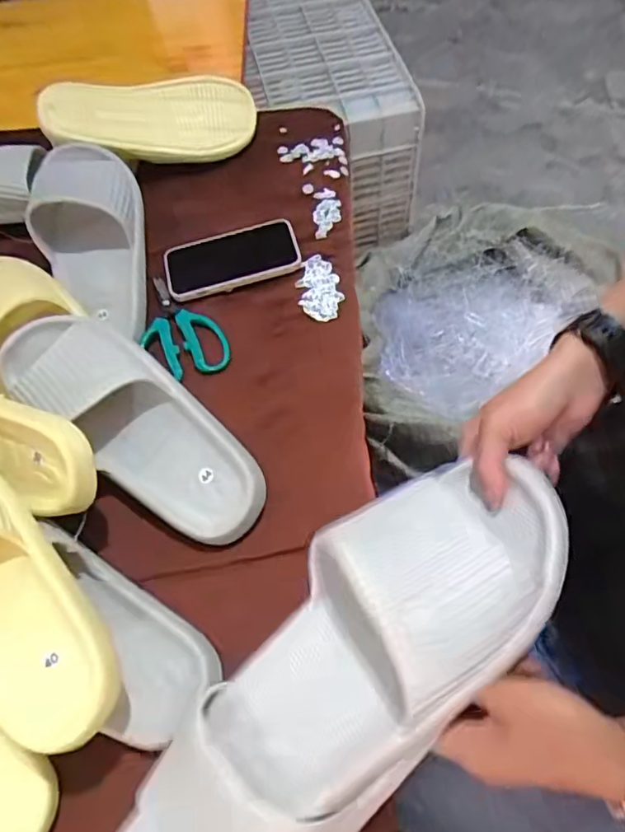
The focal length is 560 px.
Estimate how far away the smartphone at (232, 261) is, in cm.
62.8
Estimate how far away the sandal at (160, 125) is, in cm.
68.6
